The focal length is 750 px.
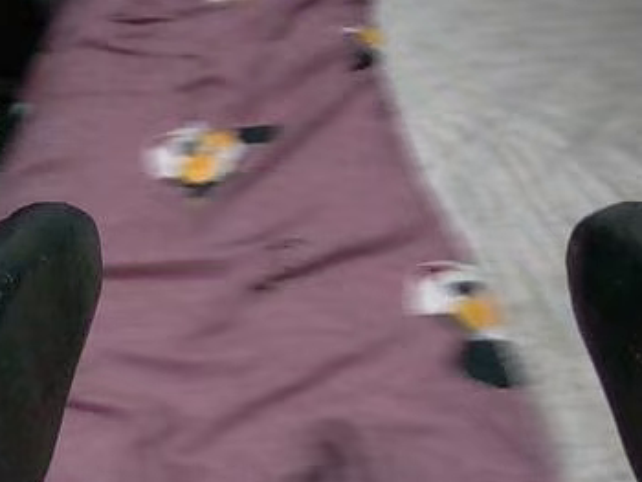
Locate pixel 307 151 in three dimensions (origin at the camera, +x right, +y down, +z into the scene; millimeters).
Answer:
(-14, -92, 758)

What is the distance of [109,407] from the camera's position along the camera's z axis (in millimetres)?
499

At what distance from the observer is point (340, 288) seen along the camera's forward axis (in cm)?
60.1

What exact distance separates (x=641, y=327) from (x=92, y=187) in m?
0.681

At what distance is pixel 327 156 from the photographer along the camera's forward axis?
75.2 centimetres

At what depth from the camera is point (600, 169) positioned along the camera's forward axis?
0.792 m

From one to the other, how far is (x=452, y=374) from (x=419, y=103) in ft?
1.461

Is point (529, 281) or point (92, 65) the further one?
point (92, 65)

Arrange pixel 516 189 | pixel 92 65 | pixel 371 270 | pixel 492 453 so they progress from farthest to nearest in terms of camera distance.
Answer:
pixel 92 65, pixel 516 189, pixel 371 270, pixel 492 453

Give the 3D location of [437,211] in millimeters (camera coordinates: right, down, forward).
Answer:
(107, -27, 692)

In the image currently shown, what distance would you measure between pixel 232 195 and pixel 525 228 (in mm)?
278

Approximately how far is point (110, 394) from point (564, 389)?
0.324m

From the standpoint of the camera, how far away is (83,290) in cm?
9.8

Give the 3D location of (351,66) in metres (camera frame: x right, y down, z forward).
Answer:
(0.037, -0.214, 0.908)

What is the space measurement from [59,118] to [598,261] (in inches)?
31.63

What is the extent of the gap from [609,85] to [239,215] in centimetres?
54.7

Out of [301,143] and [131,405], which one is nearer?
[131,405]

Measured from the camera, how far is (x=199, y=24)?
3.201 feet

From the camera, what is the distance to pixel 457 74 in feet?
3.160

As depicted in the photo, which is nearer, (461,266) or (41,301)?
(41,301)

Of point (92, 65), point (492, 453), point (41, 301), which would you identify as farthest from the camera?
point (92, 65)

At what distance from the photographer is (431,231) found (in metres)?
0.663

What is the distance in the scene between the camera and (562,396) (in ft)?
1.813
